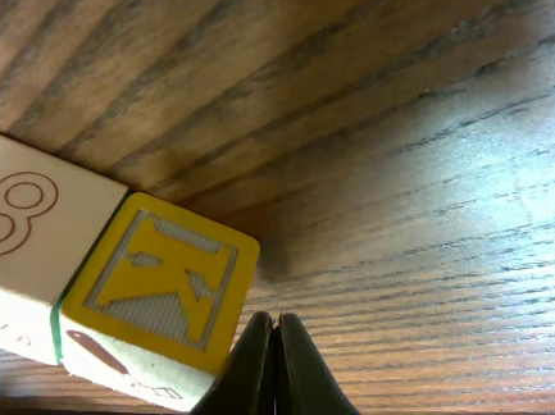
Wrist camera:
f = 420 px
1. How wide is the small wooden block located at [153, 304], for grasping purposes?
2.9 centimeters
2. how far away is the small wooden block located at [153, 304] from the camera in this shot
7.4 centimeters
